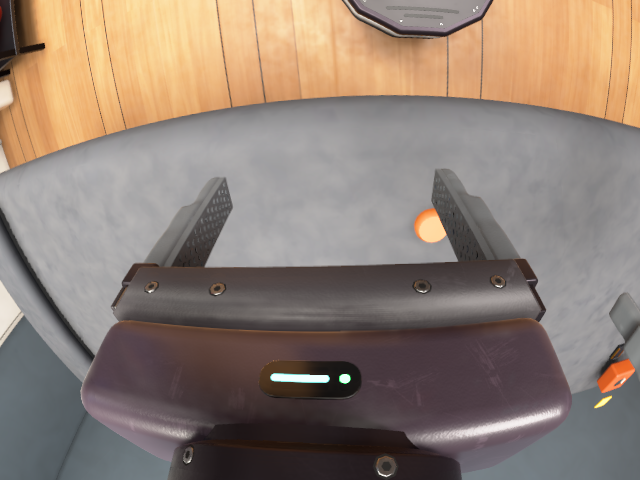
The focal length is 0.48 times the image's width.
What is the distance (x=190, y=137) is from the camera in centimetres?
37.0

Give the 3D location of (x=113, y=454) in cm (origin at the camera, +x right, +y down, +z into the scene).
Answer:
(-163.5, 169.8, 165.1)

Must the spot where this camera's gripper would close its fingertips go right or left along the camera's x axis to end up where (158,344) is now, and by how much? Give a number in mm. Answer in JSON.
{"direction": "left", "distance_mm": 41}

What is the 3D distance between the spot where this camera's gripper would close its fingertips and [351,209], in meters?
0.24

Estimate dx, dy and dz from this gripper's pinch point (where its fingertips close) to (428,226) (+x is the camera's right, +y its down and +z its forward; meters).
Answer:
(0.135, 0.011, 0.222)

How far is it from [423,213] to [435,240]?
42mm

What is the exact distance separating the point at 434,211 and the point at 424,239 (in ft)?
0.13

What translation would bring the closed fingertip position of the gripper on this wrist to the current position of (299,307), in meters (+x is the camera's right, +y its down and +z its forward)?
(-0.010, 0.043, -0.093)

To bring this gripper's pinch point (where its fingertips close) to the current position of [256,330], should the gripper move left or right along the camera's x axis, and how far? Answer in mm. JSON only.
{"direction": "left", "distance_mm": 20}

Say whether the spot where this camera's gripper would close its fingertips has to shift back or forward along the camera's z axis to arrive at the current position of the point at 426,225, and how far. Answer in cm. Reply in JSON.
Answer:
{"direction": "forward", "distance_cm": 22.1}

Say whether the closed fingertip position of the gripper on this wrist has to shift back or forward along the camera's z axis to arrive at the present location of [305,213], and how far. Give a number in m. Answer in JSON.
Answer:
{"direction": "forward", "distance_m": 0.244}

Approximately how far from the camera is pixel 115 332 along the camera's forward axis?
6.3 cm

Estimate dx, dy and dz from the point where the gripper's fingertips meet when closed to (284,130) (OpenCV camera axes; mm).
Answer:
(-48, -103, 192)

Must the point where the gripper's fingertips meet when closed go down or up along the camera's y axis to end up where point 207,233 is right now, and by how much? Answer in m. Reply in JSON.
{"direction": "down", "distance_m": 0.025}

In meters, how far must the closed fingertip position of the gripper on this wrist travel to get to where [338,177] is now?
0.22

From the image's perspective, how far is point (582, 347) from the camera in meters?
0.54

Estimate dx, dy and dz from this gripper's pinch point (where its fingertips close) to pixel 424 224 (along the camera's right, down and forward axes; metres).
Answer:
(0.129, 0.008, 0.221)

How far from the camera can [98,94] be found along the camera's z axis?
1.09 meters

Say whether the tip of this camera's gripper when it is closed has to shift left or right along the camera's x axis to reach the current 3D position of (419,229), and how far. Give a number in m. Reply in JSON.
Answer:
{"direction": "right", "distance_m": 0.123}

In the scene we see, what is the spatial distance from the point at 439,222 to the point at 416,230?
3.2 centimetres
